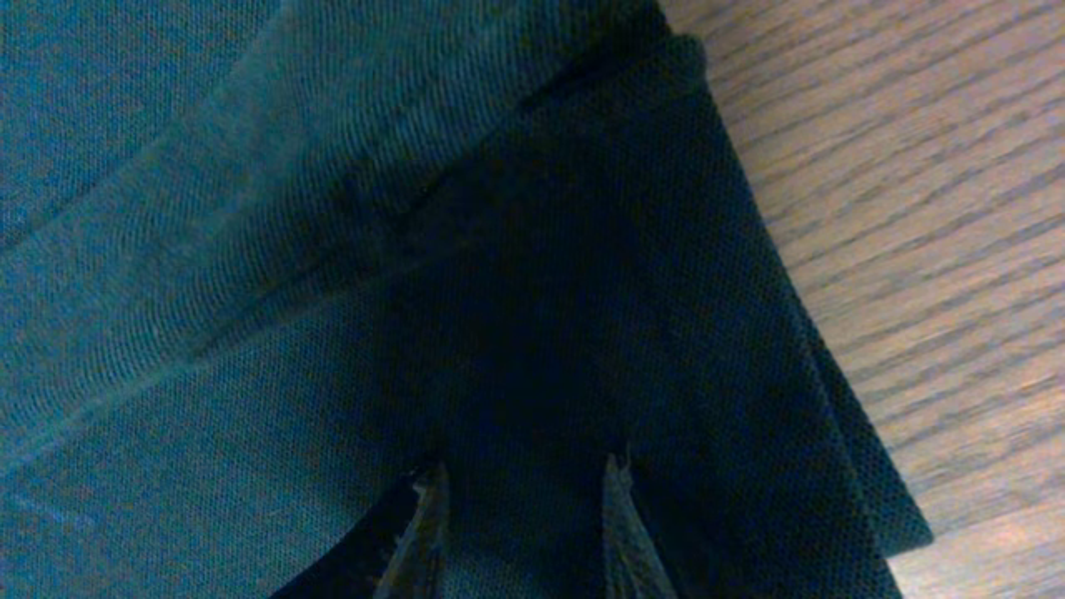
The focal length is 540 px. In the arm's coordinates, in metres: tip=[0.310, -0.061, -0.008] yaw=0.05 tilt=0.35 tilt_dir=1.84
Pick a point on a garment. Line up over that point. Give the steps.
Garment: at (386, 243)
Spot straight below the gripper: (528, 485)
Offset right in the image: about -0.025 m
Offset up in the image: about 0.043 m
Image right, in the arm's axes = (cos(yaw), sin(yaw)) = (cos(0.05), sin(0.05)) = (0.999, 0.050)
Image up, in the arm's axes = (-sin(yaw), cos(yaw)) = (-0.050, 0.999)
Move = offset right * image right + offset up * image up = -0.025 * (0.999, 0.050) + 0.043 * (-0.050, 0.999) = (-0.027, 0.042) m
Target = tip + move = (0.310, -0.061) + (-0.027, 0.042) = (0.283, -0.019) m
Length of the move = sqrt((-0.027)^2 + 0.042^2) = 0.050 m
Already lined up (within 0.02 m)? 0.050 >= 0.02, so no
